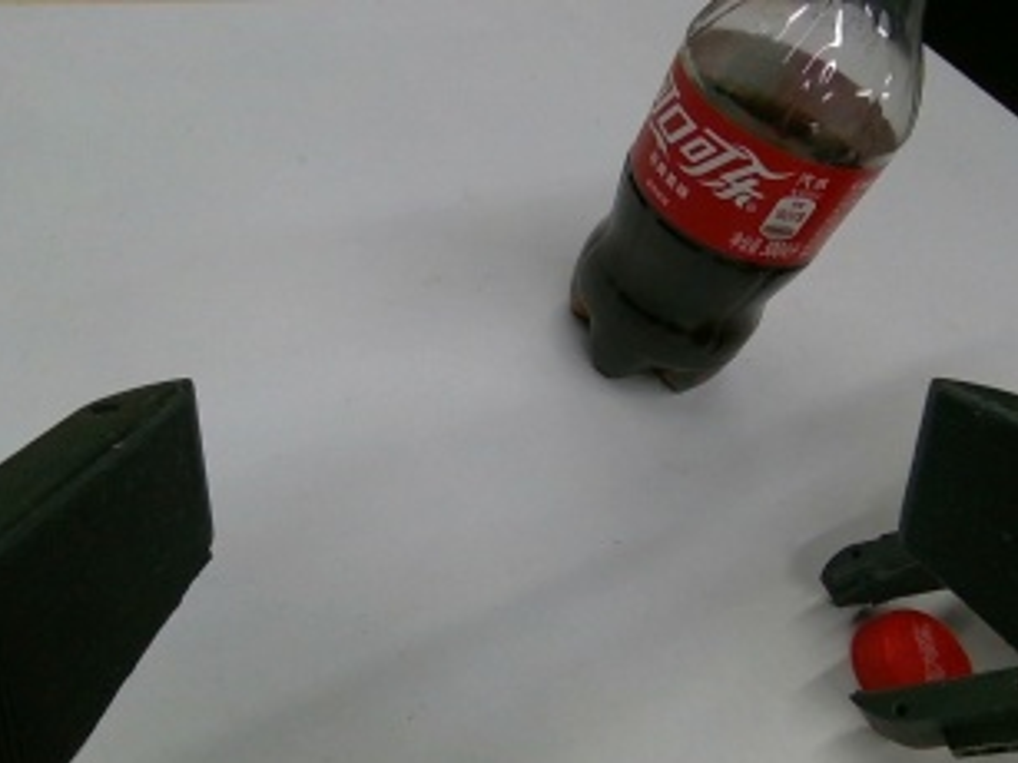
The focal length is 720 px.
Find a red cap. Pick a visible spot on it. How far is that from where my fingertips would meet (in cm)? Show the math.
Where the fingertips would meet: pixel (571, 411), depth ≈ 11.2 cm
Red cap: pixel (913, 648), depth ≈ 19.7 cm
Forward = object depth − fingertip depth = 19.7 − 11.2 = 8.5 cm
Right of the fingertips ≈ 10.2 cm
Down from the fingertips ≈ 6.7 cm
Straight-line distance = √(forward² + right² + down²) = √(8.5² + 10.2² + 6.7²) = 14.9 cm
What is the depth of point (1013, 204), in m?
0.40
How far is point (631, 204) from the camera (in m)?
0.20
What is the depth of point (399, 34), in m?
0.34
